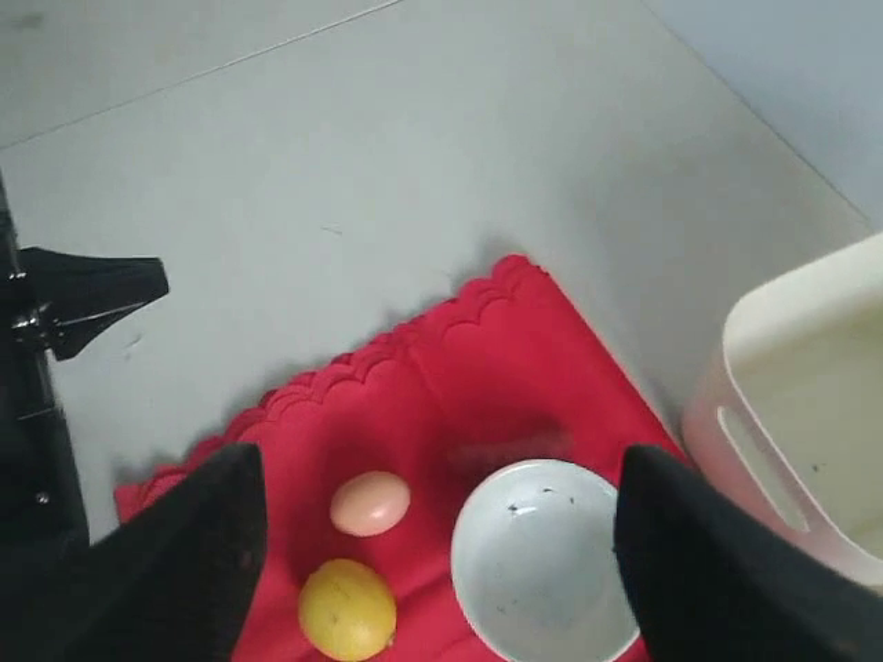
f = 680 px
how to center the jaws on the egg? left or right, up or down, how much
Give it in inches. Roughly is fine. Answer in a sentence.
Answer: Move the gripper 2 in to the left and 9 in down.
how to center the jaws on the pale bowl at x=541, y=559? left or right, up or down, how much
Give it in inches. Roughly is fine. Answer in a sentence.
Answer: Move the gripper 3 in to the right and 10 in down.
Compute the distance along the gripper's forward axis from the finger tips to the red cloth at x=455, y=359. Give it in inches. Roughly is fine. Tell me briefly.
Answer: 16 in forward.
Tell me which way, left or right, the TCP should go for the red cloth. Tell me briefly.
Answer: Right, judging by the image.
After going 8 in forward, am I still short of the egg? Yes or no?
Answer: Yes
How far away does the pale bowl sit from the point where this was shot in inches? Roughly is fine. Answer in a sentence.
Answer: The depth is 19 in.
